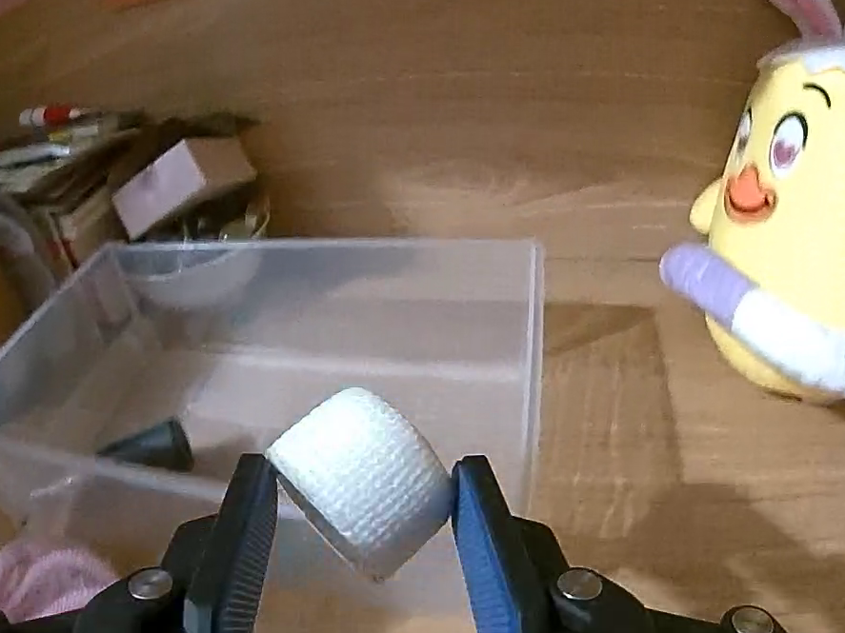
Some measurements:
Operator: How long would a straight line from the white roll located at (361, 472) to the yellow chick plush located at (827, 214) be (meters)? Number only.
Robot: 0.219
Operator: How wide is the white roll located at (361, 472), so I know how far to open the claw (meters)? Number only.
Robot: 0.033
Operator: Give me the depth of the yellow chick plush located at (827, 214). Use meters. Number only.
Robot: 0.181
